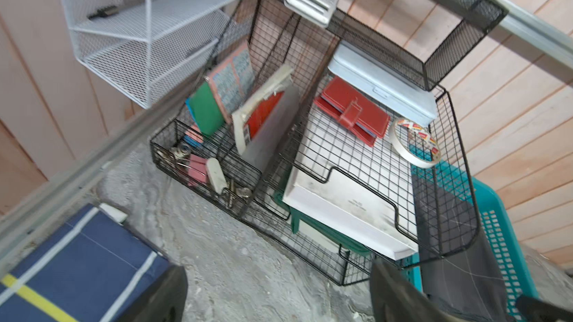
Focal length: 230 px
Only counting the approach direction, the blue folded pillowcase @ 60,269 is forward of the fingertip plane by 132 millimeters.
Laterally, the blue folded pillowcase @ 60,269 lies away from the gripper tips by 282 millimeters left.
